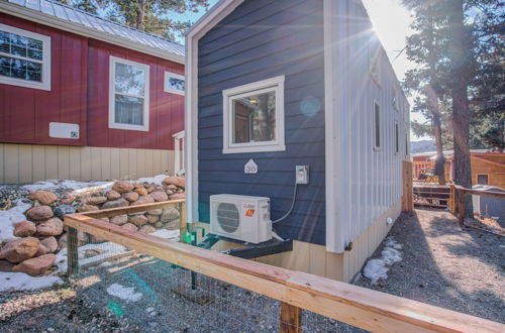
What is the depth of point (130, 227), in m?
4.445
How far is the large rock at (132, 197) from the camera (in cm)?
475.0
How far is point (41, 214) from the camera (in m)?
3.668
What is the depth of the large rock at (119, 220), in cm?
439.3
